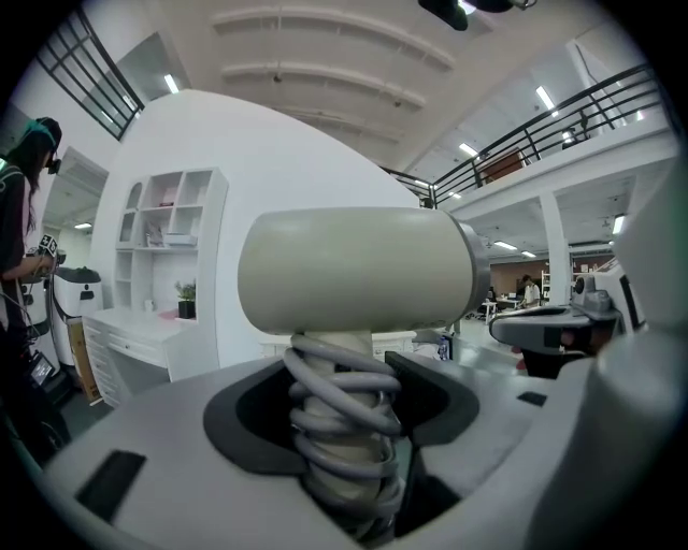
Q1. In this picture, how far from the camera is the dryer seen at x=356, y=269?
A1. Around 3 inches

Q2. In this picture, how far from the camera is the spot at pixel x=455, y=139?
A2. Around 126 inches

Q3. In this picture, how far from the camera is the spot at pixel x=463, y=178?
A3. Around 119 inches

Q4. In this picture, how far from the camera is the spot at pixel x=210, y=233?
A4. Around 38 inches

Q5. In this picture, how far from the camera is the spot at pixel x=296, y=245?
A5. Around 3 inches

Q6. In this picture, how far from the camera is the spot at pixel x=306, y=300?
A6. Around 3 inches

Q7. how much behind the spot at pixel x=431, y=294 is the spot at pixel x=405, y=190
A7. Around 56 inches

